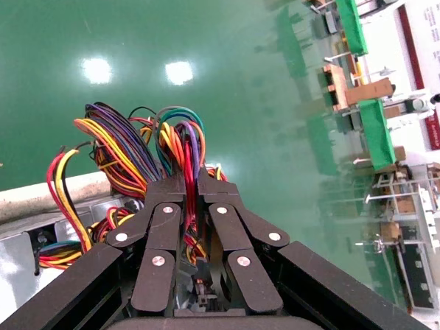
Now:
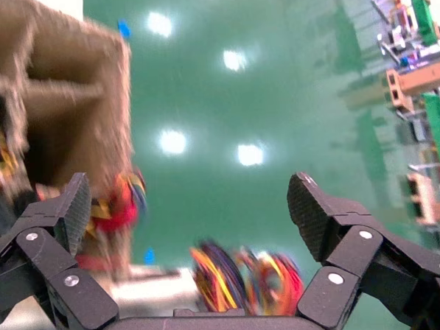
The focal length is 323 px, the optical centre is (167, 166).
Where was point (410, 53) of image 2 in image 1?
out of view
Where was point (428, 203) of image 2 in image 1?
[341, 91]
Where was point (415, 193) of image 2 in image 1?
[330, 83]
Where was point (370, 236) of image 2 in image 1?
on the gripper
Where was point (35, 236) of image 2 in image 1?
on the gripper
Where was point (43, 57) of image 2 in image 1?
out of view
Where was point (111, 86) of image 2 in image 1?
out of view
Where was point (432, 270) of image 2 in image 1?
on the gripper
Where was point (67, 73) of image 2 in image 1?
out of view
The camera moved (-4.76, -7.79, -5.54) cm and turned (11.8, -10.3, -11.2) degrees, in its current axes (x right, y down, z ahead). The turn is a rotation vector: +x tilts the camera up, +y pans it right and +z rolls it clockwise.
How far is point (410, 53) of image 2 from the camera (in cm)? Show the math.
Match in image 1: out of view, so can't triangulate
Depth by eye ~ 508.2 cm
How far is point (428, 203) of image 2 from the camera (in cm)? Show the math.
Match in image 1: (341, 91)
Lens distortion: small
Corrected for the turn = (341, 91) rotated by (-11.8, 10.3, 11.2) degrees = (427, 198)
Parallax in y = 198 - 203 = -5 px, too small to triangulate
Depth by eye ~ 437.4 cm
